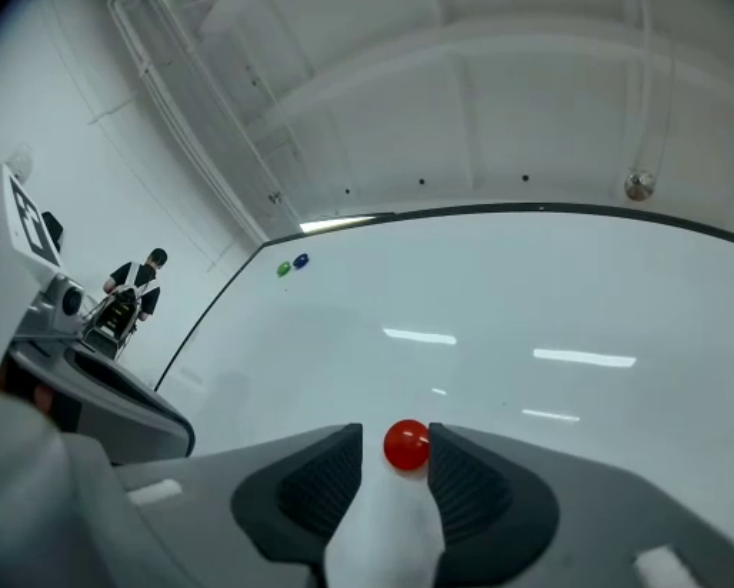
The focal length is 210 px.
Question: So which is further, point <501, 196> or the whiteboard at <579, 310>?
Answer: Point <501, 196>.

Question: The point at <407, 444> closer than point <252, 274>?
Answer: Yes.

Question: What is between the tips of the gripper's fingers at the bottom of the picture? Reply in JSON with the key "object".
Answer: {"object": "shiny red ball"}

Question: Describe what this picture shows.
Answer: A gripper's two dark fingers are around a shiny red ball in front of a glossy white surface, with small green and blue objects farther off and a person in the background at left.

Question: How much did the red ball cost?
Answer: The photo can't show what the red ball cost.

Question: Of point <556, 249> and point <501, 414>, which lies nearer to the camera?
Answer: Point <501, 414>.

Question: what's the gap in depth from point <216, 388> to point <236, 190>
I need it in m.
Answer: 2.212 m.

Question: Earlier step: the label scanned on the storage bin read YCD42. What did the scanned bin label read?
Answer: YCD42

